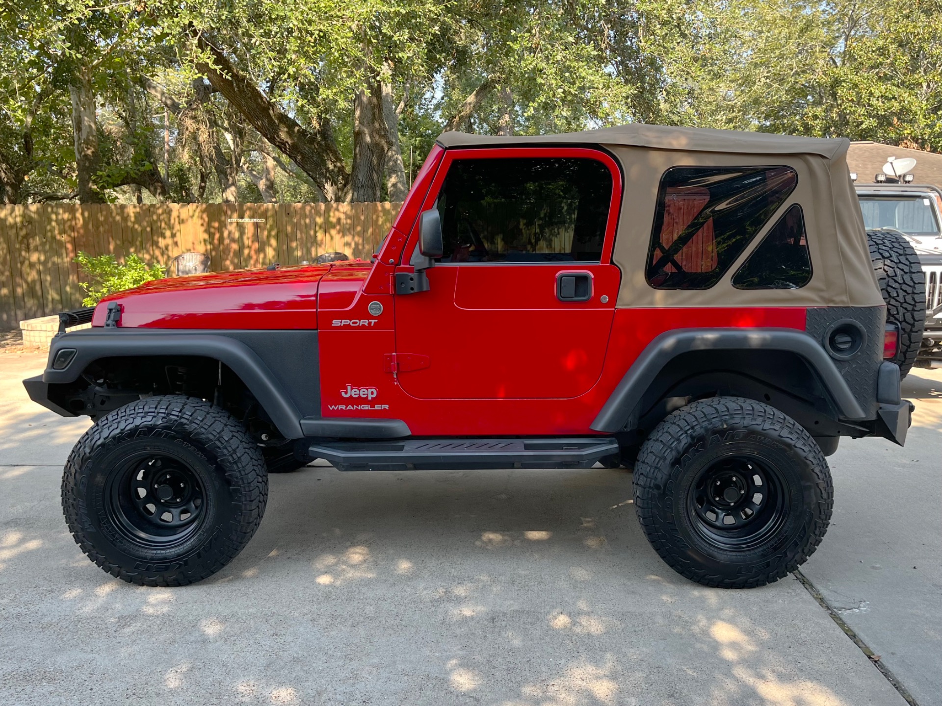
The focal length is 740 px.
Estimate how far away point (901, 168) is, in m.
8.195
